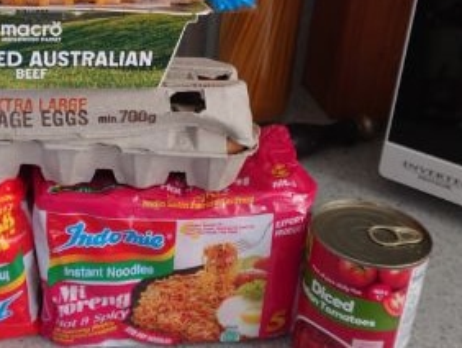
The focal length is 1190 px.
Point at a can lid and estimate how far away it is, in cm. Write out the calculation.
Location: (371, 233)
Opposite edges: (313, 219), (430, 248)
Size in pixels = sqrt((430 - 313)^2 + (248 - 219)^2) = 121 px
Real size ≈ 7.6 cm
Depth = focal length * real size / size in pixels = 1190 * 7.6 / 121 = 74.7 cm
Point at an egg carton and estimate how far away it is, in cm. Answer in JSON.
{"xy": [31, 125], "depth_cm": 74.6}
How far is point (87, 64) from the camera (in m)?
0.730
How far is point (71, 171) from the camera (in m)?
0.762
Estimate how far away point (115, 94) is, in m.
0.746
